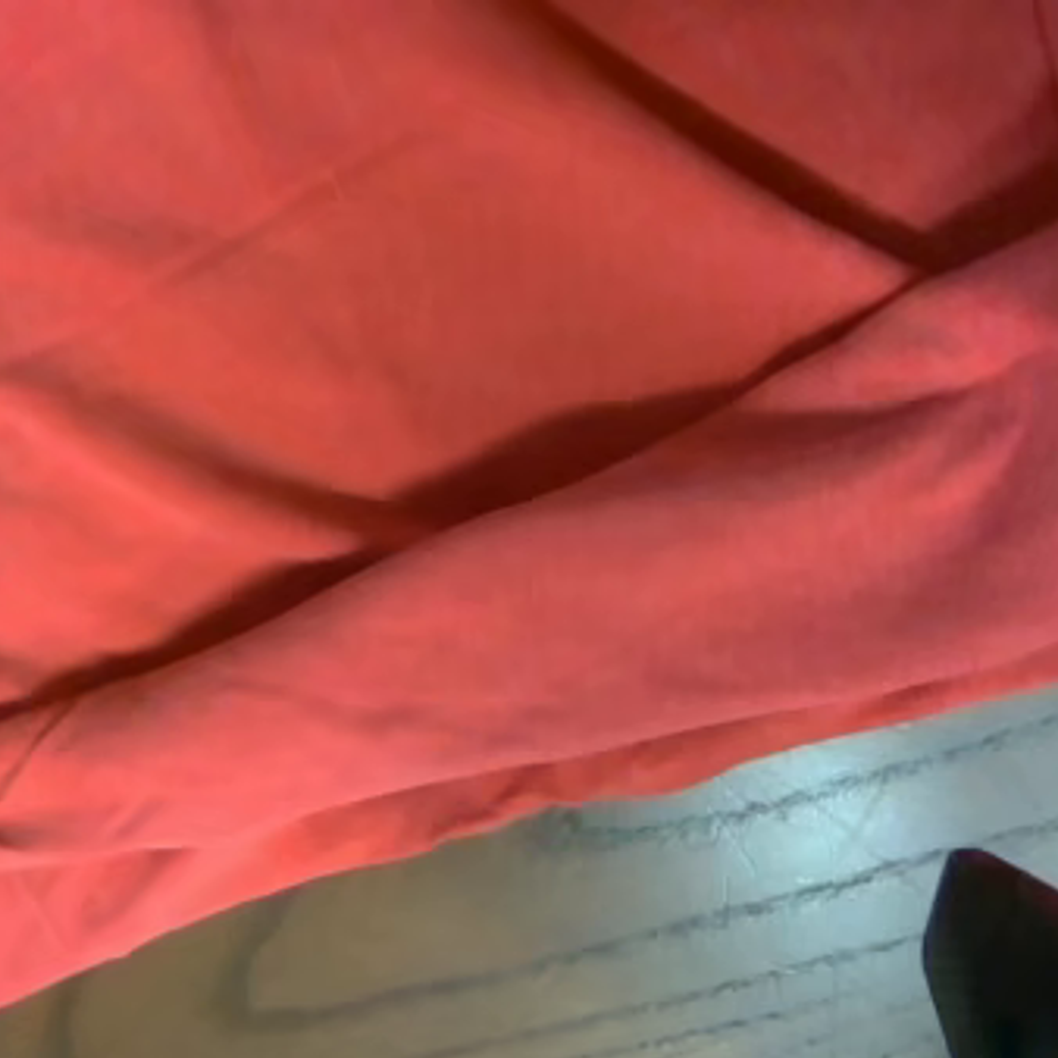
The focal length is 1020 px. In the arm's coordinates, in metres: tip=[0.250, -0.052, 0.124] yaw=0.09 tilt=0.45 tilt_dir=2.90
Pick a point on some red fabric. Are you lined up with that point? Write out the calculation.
Red fabric: at (220, 442)
Spot straight below the gripper: (689, 572)
Gap right in the picture: about -0.123 m
Gap up in the picture: about 0.016 m
Picture right, in the arm's axes = (cos(yaw), sin(yaw)) = (cos(0.09), sin(0.09)) = (0.996, 0.090)
Picture up, in the arm's axes = (-sin(yaw), cos(yaw)) = (-0.090, 0.996)
Move = gap right * picture right + gap up * picture up = -0.123 * (0.996, 0.090) + 0.016 * (-0.090, 0.996) = (-0.124, 0.005) m
Goal = tip + move = (0.250, -0.052) + (-0.124, 0.005) = (0.126, -0.047) m
Length of the move = sqrt((-0.124)^2 + 0.005^2) = 0.124 m
Lined up (within 0.02 m)? 0.124 >= 0.02, so no
